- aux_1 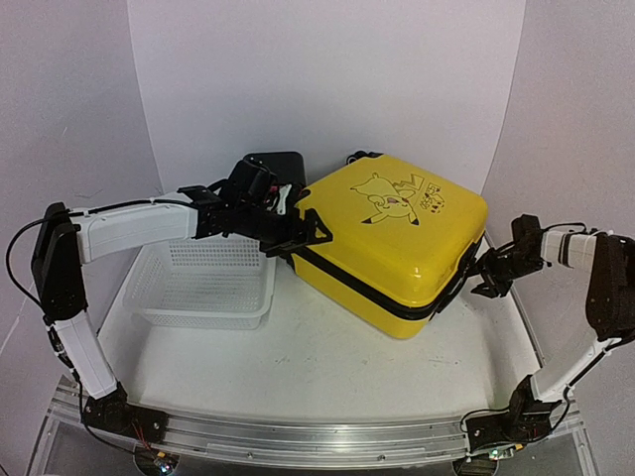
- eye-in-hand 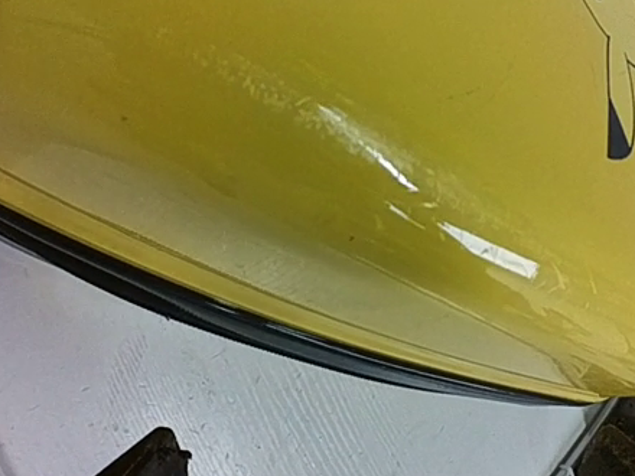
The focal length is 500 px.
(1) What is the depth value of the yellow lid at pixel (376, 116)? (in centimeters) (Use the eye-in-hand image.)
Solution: Approximately 8.9 centimeters.
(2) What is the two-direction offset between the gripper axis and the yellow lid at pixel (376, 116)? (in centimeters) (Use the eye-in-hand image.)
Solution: It needs 0.2 centimeters to the left and 6.4 centimeters up.
